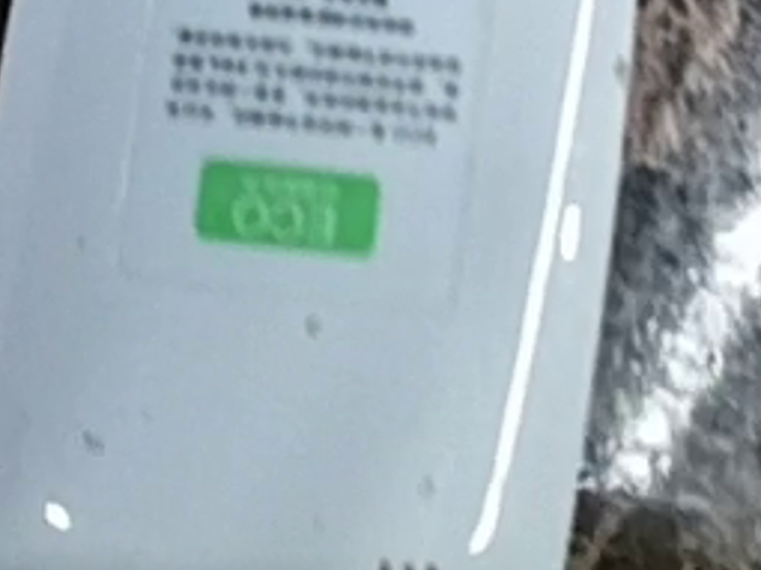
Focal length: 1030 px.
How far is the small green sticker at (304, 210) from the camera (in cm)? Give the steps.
Real size ≈ 1.5 cm
Edges: (197, 197), (378, 219)
Size in pixels = sqrt((378 - 197)^2 + (219 - 197)^2) = 182 px
Depth = focal length * real size / size in pixels = 1030 * 1.5 / 182 = 8.5 cm
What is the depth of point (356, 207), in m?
0.08
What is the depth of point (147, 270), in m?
0.08
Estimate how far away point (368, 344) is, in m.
0.08
